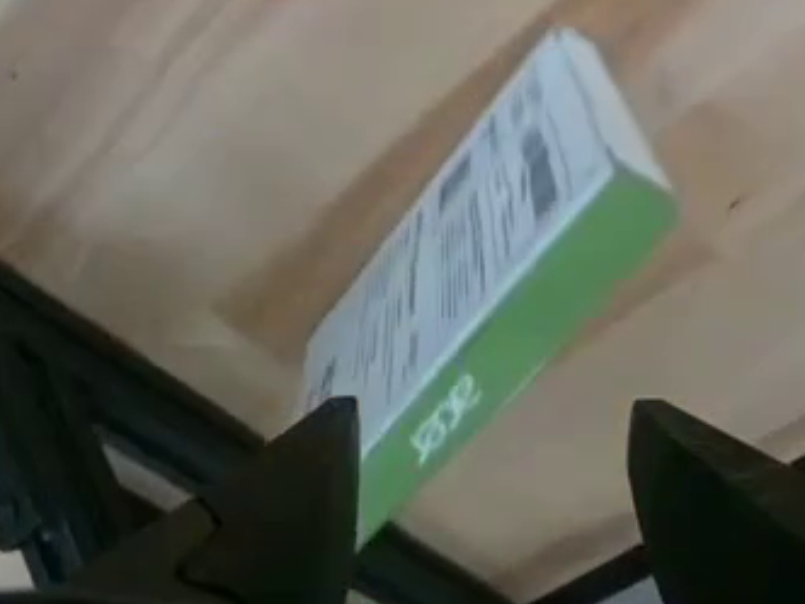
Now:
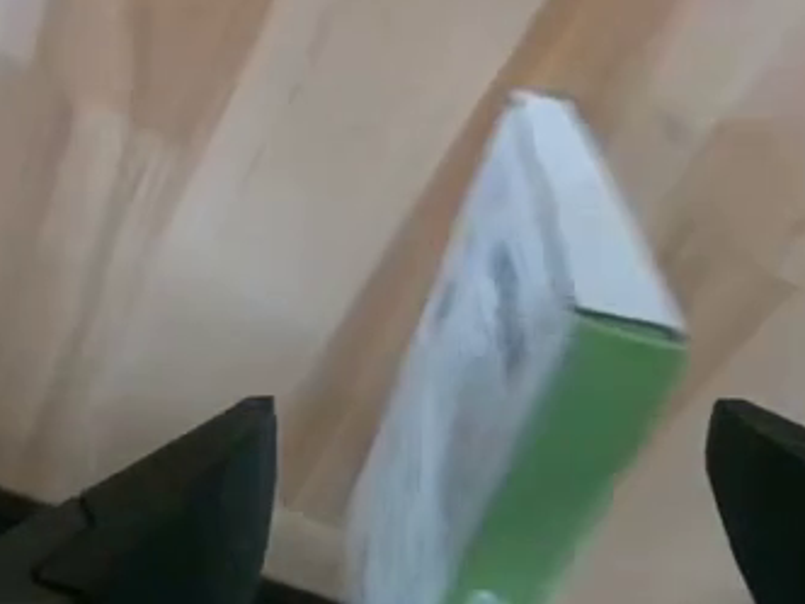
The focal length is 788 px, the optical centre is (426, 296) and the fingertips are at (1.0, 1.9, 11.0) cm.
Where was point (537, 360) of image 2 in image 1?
[573, 195]
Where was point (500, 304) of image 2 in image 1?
[528, 167]
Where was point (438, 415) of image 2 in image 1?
[442, 252]
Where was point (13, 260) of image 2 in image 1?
[82, 45]
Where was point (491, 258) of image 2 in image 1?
[520, 137]
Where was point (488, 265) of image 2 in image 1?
[517, 142]
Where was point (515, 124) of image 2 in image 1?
[557, 46]
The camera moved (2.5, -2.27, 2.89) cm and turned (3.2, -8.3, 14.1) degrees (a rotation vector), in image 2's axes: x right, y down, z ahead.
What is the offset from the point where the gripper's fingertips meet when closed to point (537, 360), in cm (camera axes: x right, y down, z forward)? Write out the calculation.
Match in image 1: (573, 195)
Lens distortion: small
Without the rotation = (573, 195) rotated by (-3.2, 8.3, -14.1) degrees = (668, 188)
Disparity in y = 188 - 360 = -172 px
Pixels from centre = 188 - 296 = -108 px
Depth = (focal length * move down - pixels from centre * move ahead) / disparity = (788 * (-2.27) - (-108) * 2.89) / (-172) = (-1788.76 - (-312.12)) / (-172) = -1476.64 / (-172) = 8.6 cm
Right of the camera = (x - centre x) * depth / focal length = (537 - 426) * 8.6 / 788 = 1.2 cm
Down from the camera = (y - centre y) * depth / focal length = (360 - 296) * 8.6 / 788 = 0.7 cm
From the fingertips = (right, down, depth) - fingertips = (1.2, 0.7, 8.6) - (1.0, 1.9, 11.0) = (0.2, -1.2, -2.4) cm
Between the fingers? no
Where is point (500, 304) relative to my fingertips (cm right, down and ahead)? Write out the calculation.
Match in image 1: (528, 167)
Lens distortion: small
Without the rotation = (528, 167) rotated by (-3.2, 8.3, -14.1) degrees = (614, 173)
Disparity in y = 173 - 304 = -131 px
Pixels from centre = 173 - 296 = -123 px
Depth = (focal length * move down - pixels from centre * move ahead) / disparity = (788 * (-2.27) - (-123) * 2.89) / (-131) = (-1788.76 - (-355.47)) / (-131) = -1433.29 / (-131) = 10.9 cm
Right of the camera = (x - centre x) * depth / focal length = (500 - 426) * 10.9 / 788 = 1.0 cm
Down from the camera = (y - centre y) * depth / focal length = (304 - 296) * 10.9 / 788 = 0.1 cm
From the fingertips = (right, down, depth) - fingertips = (1.0, 0.1, 10.9) - (1.0, 1.9, 11.0) = (0.0, -1.8, -0.1) cm
Between the fingers? maybe
